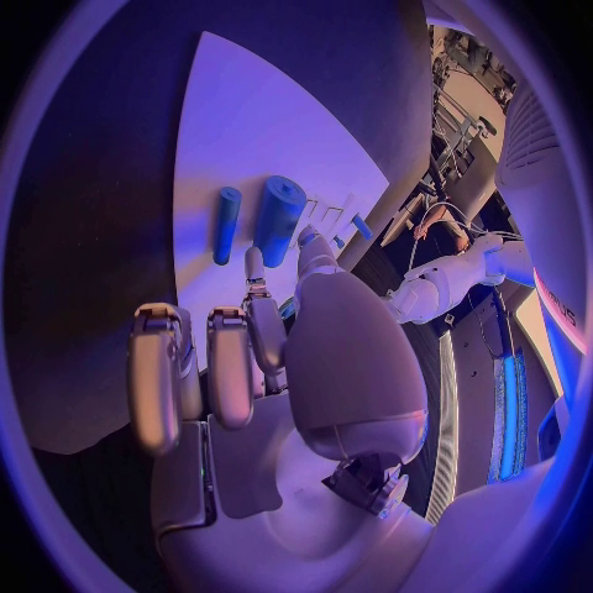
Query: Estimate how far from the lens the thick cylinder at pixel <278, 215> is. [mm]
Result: About 113 mm.
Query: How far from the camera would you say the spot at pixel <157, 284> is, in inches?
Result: I'd say 4.3 in.
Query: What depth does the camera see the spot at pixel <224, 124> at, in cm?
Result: The spot at pixel <224, 124> sits about 6.8 cm away.
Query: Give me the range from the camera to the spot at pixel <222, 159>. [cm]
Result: Its depth is about 8.4 cm.
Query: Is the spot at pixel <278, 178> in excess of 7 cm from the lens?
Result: Yes.
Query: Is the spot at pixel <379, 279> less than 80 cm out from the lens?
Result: No.
